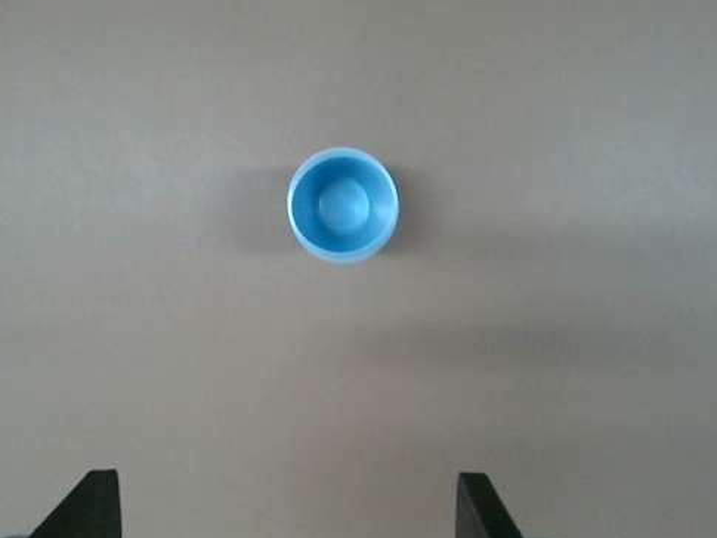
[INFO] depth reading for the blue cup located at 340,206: 20.1 inches
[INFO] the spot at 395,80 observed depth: 19.8 inches
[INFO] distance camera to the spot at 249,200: 20.0 inches
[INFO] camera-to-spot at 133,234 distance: 20.0 inches
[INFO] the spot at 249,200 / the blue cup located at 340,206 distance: 3.2 inches
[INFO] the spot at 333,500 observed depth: 21.2 inches
